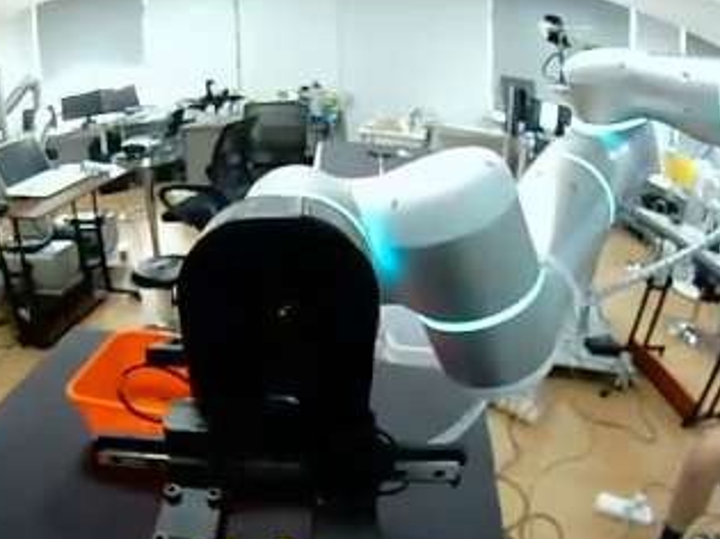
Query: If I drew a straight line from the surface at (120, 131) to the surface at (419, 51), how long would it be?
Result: 324.7 cm
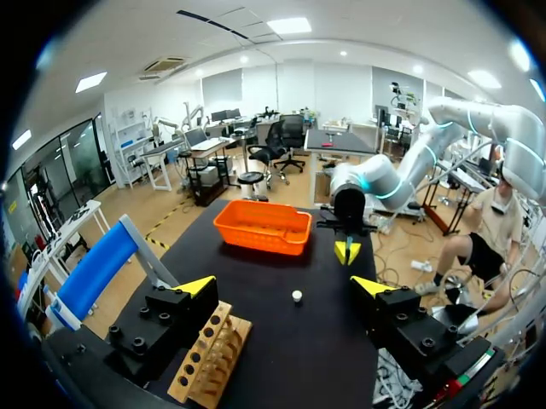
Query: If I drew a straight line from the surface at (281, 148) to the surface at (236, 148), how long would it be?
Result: 256.6 cm
